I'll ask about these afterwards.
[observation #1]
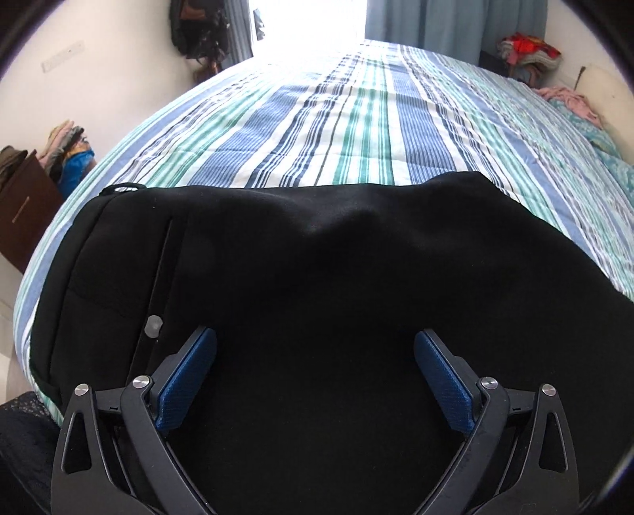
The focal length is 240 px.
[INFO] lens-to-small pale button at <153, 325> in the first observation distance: 11 cm
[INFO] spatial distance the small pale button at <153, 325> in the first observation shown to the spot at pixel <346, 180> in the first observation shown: 17 cm
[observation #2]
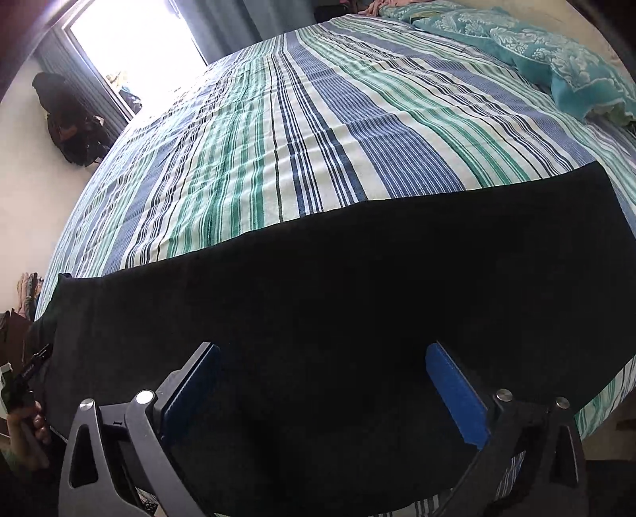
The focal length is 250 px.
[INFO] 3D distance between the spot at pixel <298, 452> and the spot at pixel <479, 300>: 12 cm
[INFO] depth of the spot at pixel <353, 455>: 9 cm
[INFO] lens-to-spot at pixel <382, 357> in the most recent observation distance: 11 cm
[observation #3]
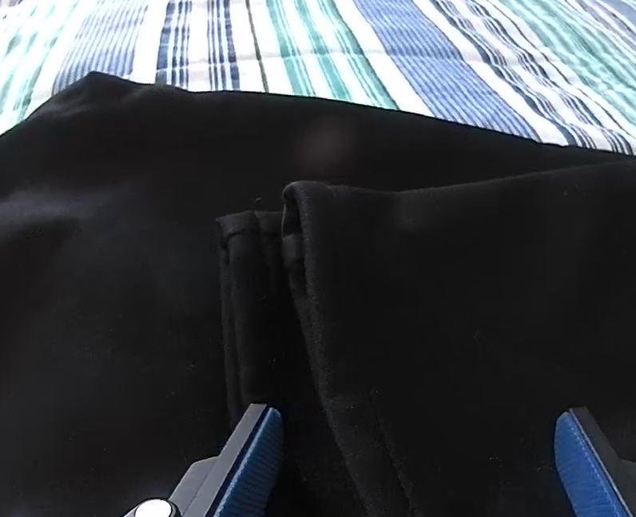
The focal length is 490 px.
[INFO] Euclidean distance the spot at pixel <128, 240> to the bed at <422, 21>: 27 cm
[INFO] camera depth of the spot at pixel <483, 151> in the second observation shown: 16 cm
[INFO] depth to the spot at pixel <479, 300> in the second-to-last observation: 11 cm
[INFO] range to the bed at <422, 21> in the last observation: 32 cm
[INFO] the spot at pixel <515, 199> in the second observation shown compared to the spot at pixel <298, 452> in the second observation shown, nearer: the spot at pixel <298, 452> in the second observation shown
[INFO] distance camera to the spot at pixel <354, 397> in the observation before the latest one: 11 cm
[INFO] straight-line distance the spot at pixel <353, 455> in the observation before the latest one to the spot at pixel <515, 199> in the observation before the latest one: 19 cm
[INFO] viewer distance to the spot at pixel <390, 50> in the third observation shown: 28 cm
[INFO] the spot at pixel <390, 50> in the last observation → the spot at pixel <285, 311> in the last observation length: 21 cm
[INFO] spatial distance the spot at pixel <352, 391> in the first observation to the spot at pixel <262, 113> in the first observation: 33 cm
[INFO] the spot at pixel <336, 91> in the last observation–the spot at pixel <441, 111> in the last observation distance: 6 cm
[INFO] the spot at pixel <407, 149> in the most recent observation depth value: 18 cm
